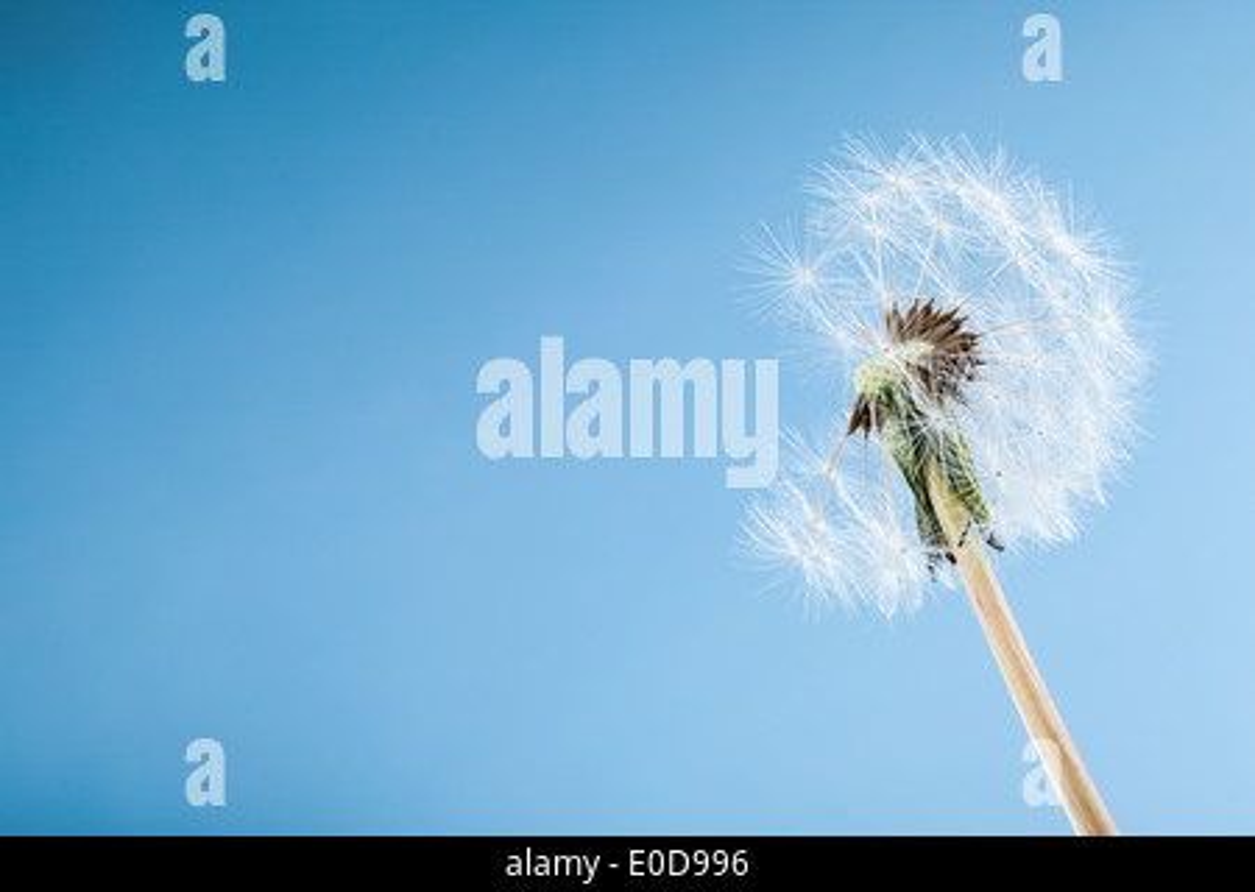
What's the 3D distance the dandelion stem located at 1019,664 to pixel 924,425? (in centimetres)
3.4
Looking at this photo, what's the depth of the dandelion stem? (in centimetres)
17.7
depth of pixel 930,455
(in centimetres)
19.7
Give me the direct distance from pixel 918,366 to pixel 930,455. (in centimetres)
1.5
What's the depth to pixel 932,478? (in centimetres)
19.7
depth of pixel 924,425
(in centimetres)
19.8
